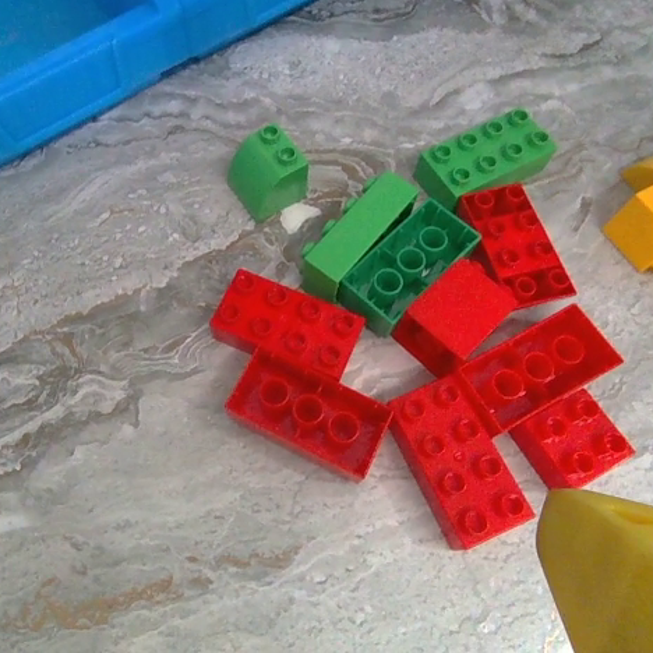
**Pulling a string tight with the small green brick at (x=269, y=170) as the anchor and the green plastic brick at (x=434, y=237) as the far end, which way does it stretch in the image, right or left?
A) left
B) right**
B

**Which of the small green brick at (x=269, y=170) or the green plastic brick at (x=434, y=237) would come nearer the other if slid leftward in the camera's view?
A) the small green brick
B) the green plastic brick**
B

